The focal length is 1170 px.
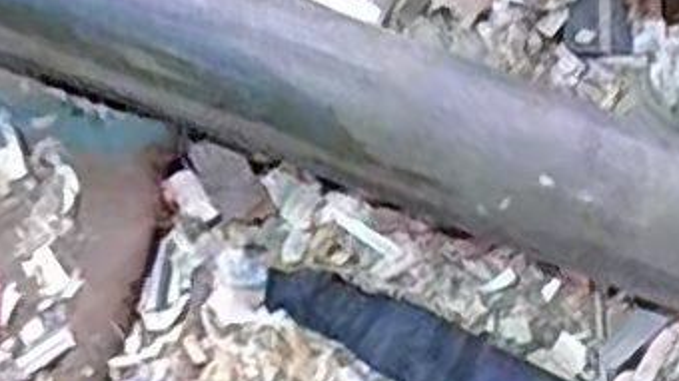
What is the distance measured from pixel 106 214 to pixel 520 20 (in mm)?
237

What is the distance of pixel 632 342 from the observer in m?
0.555

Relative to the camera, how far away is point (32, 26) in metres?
0.578

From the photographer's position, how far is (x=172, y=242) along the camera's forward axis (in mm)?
588

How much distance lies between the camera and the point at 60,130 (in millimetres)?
615

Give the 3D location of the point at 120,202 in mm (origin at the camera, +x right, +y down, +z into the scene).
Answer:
(-109, 6, 599)

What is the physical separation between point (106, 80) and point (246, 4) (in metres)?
0.084

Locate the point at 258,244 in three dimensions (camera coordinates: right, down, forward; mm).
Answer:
(-40, 27, 587)

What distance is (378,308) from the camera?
562 millimetres

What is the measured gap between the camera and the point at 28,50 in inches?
22.94

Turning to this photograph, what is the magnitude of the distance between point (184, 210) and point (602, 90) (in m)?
0.222

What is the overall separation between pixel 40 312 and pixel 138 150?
9.3 centimetres

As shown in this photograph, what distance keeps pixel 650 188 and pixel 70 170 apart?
11.55 inches

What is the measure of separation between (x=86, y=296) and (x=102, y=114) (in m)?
0.092

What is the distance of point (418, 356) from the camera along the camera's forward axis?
0.553 m

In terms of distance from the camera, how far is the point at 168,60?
0.567 m

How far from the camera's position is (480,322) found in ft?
1.877

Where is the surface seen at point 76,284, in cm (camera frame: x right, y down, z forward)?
(-12.9, 4.7, 59.2)
